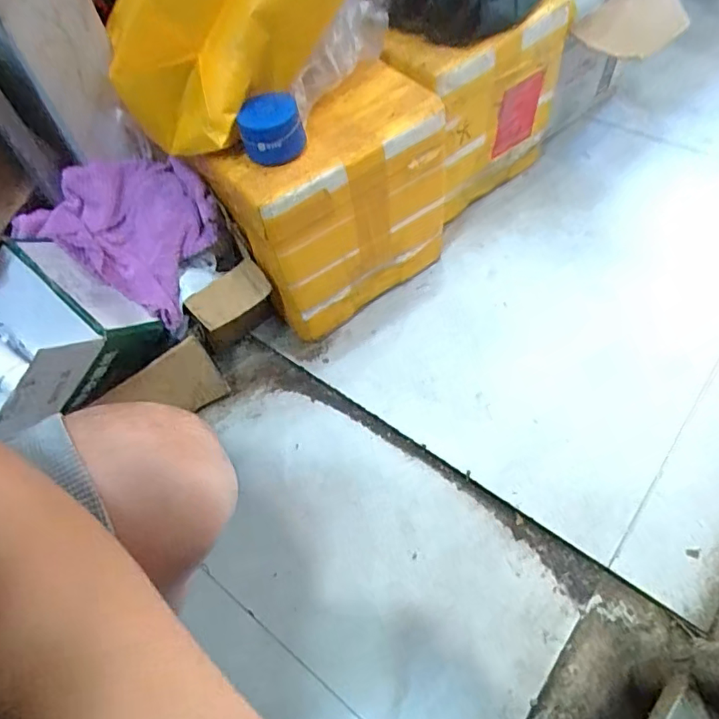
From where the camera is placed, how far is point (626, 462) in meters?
0.730

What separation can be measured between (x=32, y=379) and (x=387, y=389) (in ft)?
1.546

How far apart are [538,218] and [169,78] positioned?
2.159 ft

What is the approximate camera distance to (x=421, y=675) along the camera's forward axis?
632 millimetres

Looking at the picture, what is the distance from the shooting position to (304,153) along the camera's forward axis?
2.245ft

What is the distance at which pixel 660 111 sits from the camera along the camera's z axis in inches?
44.33

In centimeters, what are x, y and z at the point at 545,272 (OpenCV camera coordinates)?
(32.7, -15.3, 94.0)

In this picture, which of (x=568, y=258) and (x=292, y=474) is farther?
(x=568, y=258)

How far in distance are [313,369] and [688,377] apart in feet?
1.868

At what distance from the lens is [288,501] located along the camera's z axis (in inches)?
29.80

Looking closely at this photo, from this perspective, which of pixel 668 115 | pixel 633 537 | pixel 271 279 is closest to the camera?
pixel 633 537

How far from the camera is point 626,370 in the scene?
81.2cm

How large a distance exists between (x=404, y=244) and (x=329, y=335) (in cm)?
19.2

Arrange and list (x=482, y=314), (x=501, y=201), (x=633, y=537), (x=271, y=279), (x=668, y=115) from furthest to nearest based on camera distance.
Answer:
(x=668, y=115)
(x=501, y=201)
(x=482, y=314)
(x=271, y=279)
(x=633, y=537)

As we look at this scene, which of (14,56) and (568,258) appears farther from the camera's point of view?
(568,258)

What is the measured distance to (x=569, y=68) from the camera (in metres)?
0.967

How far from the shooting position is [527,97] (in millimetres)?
887

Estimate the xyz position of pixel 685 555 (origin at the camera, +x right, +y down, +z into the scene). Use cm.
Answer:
(39.9, 24.1, 65.3)

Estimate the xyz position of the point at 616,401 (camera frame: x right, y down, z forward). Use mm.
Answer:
(379, 61, 786)

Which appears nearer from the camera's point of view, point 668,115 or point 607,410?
point 607,410

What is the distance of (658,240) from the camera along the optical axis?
3.111 feet

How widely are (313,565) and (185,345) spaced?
0.356 metres

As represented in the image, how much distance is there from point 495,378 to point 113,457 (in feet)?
2.074
